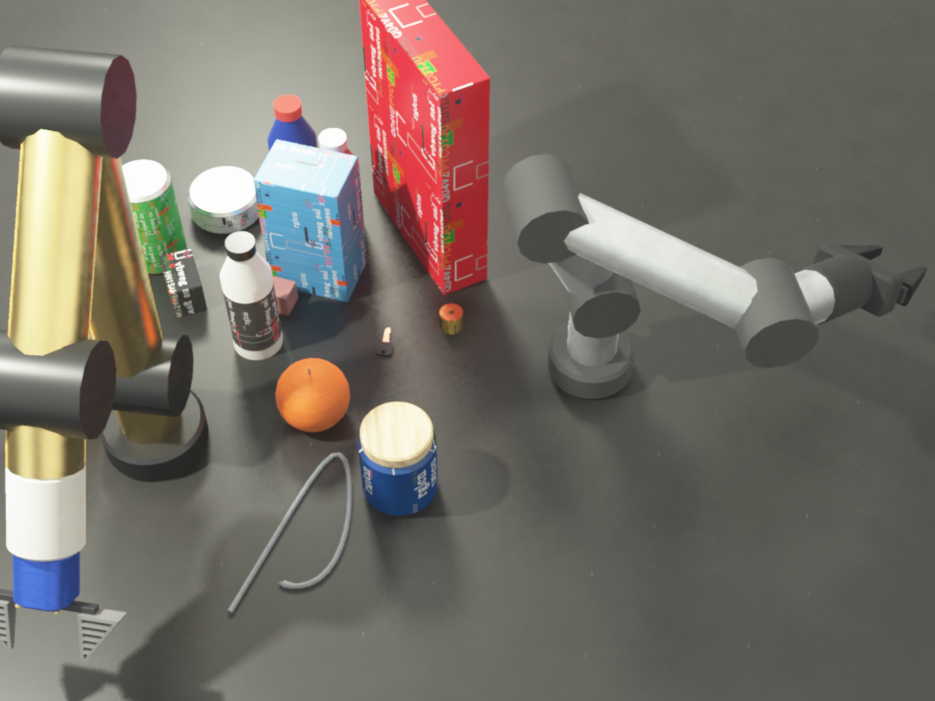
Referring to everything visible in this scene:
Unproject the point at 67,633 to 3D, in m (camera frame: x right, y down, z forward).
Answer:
(-0.374, 0.265, 1.287)

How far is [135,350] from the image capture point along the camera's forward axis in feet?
4.184

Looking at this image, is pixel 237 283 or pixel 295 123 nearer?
pixel 237 283

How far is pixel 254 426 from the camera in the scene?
1.438 metres

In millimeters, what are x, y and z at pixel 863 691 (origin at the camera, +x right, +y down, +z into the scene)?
(360, 310, 1249)

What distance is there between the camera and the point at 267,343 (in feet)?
4.853

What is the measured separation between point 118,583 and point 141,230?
0.406 m

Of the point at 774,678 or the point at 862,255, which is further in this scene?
the point at 862,255

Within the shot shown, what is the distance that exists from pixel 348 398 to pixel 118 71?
1.491 feet

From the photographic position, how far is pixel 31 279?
1074 mm

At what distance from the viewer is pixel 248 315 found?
1.436 meters

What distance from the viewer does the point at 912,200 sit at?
164.7 centimetres

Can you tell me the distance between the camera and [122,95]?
109.6 centimetres

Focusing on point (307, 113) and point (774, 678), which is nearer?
point (774, 678)

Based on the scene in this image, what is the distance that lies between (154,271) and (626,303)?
556 mm

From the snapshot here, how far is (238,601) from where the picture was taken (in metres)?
1.303

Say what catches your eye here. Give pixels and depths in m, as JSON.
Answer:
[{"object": "cube", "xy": [285, 294], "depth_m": 1.517}]

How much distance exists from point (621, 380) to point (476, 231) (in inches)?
8.94
